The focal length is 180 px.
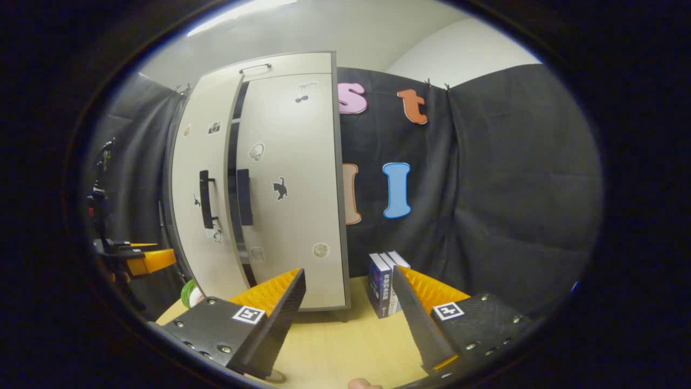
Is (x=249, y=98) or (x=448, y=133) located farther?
(x=448, y=133)

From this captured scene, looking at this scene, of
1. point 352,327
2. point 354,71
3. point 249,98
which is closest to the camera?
point 249,98

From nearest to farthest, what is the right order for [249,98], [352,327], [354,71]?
1. [249,98]
2. [352,327]
3. [354,71]

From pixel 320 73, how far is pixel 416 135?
0.603 meters

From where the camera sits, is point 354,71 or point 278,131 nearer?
point 278,131

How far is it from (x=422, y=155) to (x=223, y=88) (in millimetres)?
909

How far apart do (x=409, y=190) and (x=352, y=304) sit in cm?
68.1

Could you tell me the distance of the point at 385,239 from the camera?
84.9cm

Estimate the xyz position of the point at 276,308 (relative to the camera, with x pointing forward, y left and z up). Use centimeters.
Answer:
(7.9, 4.2, -7.6)

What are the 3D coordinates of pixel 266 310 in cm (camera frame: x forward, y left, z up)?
(7.5, 4.8, -7.7)

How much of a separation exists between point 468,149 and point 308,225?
0.896 metres

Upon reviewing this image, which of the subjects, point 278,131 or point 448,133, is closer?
point 278,131

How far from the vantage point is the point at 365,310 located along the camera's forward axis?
23.18 inches

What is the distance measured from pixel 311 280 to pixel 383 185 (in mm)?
572

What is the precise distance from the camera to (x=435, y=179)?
803mm

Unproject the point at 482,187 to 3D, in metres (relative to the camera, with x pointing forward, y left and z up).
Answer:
(0.669, -0.686, 0.064)

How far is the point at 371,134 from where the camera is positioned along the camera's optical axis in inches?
30.48

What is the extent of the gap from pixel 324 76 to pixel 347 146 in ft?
1.323

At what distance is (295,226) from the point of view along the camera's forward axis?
0.421m

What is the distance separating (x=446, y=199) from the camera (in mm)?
843

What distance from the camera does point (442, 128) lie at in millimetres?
785

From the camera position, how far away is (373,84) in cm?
74.6

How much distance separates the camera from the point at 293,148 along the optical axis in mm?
405
